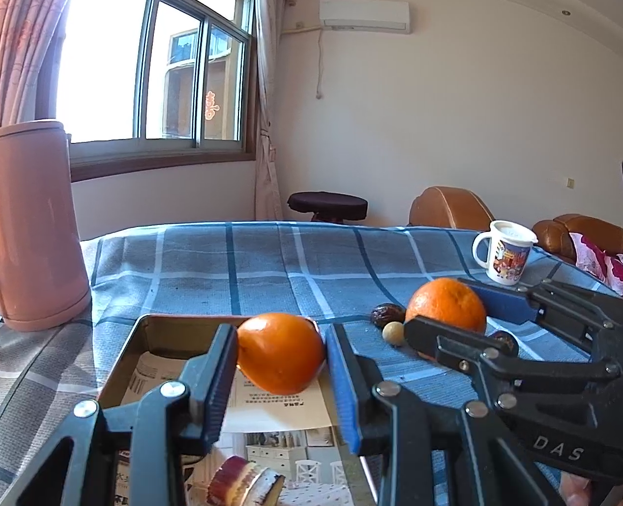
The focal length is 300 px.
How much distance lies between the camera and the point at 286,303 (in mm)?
360

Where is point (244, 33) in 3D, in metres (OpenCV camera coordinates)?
(-0.477, -1.739, 1.868)

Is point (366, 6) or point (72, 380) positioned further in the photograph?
point (366, 6)

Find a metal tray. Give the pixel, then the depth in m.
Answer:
(152, 330), 0.226 m

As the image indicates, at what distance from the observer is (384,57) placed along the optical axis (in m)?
2.141

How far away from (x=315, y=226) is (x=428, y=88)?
7.728 feet

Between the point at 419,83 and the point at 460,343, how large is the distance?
265.6 cm

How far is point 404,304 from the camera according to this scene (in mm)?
385

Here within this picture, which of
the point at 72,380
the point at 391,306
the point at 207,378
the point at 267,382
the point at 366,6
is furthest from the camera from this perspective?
the point at 366,6

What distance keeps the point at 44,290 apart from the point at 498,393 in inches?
15.22

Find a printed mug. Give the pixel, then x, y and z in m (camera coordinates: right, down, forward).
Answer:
(506, 258), at (0.353, 0.009, 0.459)

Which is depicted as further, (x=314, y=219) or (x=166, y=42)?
(x=314, y=219)

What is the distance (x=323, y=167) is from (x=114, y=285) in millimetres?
2389

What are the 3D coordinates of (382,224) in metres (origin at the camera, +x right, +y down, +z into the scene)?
(0.624, -0.247, 2.588)

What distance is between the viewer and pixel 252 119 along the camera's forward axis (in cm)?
222.8

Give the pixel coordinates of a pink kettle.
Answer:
(19, 225)

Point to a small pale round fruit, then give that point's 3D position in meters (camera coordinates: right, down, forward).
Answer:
(393, 331), at (0.084, 0.079, 0.291)

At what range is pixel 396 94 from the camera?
222.3 centimetres

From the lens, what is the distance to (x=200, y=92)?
1.591m

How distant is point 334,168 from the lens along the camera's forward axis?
254.1 centimetres

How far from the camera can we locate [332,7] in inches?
77.63
